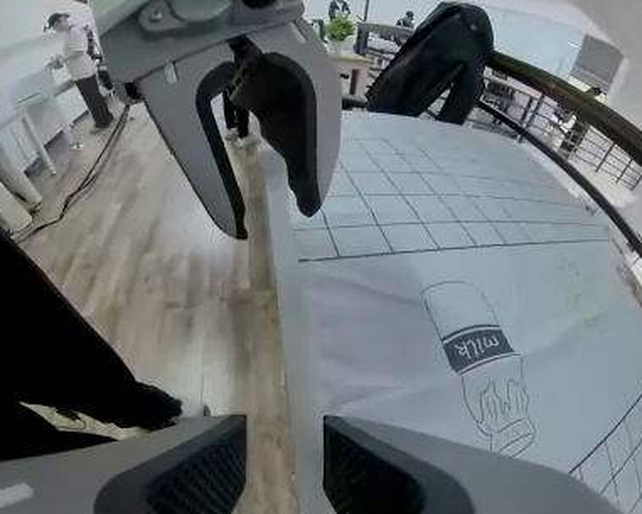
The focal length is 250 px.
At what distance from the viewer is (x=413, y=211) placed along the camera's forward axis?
0.369 meters

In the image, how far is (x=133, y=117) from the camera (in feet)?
8.428

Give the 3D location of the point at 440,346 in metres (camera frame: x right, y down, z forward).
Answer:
(0.119, 0.084, 0.231)

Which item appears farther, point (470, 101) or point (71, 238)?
point (71, 238)

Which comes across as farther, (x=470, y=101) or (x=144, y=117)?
(x=144, y=117)

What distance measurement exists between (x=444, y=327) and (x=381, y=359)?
8.1 cm

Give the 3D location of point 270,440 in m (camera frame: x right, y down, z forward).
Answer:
(-0.159, 0.624, 0.721)

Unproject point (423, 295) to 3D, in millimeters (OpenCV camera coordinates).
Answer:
(112, 40, 269)

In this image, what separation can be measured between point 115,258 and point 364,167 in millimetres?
1371

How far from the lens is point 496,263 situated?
0.323 metres

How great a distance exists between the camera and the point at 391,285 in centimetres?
27.3

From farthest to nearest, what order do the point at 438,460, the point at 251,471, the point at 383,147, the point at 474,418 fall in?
the point at 251,471
the point at 383,147
the point at 474,418
the point at 438,460

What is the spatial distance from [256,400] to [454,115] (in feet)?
4.233

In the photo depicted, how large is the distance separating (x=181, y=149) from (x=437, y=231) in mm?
328

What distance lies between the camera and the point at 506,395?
202 millimetres

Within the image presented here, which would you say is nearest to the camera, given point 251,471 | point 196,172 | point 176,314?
point 196,172

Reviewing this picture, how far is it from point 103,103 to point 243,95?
12.331 feet

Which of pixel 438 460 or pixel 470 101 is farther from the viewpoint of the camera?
pixel 470 101

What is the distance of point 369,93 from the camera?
3.576ft

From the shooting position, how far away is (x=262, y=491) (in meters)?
0.605

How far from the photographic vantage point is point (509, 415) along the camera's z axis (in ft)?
0.620

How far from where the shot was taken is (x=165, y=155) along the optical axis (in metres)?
1.880

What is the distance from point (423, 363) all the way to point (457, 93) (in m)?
1.019
